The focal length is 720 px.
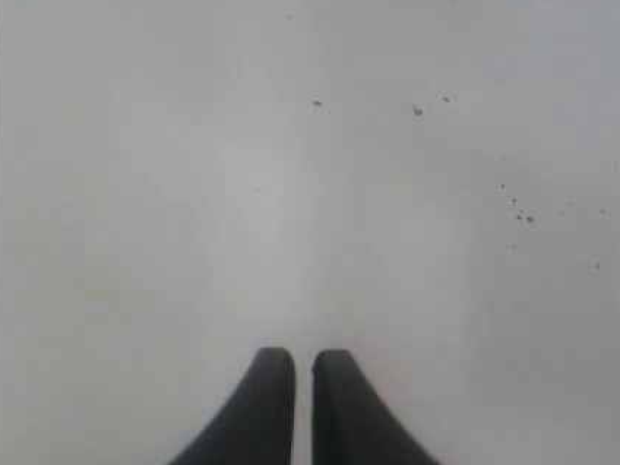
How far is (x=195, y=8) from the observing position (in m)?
0.624

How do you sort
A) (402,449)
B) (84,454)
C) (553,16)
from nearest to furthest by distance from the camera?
1. (402,449)
2. (553,16)
3. (84,454)

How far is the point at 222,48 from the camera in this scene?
627mm

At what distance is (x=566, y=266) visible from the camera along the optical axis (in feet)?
2.051

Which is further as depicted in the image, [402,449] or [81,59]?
[81,59]

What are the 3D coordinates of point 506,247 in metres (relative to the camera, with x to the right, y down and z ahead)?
(0.172, 0.013, 0.628)

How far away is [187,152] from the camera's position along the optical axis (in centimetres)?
64.7

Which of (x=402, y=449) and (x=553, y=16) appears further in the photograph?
(x=553, y=16)

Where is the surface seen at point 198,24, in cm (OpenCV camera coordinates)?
(-9.7, -18.0, 62.6)

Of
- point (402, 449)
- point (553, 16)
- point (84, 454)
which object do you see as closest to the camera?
point (402, 449)

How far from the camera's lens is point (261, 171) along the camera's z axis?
2.105 ft

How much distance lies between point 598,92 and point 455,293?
206 millimetres

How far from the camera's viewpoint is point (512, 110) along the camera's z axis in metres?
0.608

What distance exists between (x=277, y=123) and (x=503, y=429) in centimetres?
34.7

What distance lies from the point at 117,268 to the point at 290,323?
17.0 cm

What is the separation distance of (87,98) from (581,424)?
53.4cm

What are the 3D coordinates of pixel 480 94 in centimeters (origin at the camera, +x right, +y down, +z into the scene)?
(14.4, -11.7, 60.9)

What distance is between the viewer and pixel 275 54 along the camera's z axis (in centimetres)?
62.3

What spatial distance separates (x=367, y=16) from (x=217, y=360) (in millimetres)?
340

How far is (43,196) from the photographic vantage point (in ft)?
2.204

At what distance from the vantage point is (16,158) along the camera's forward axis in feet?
2.195

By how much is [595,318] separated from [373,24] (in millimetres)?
319

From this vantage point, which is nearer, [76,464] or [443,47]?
[443,47]
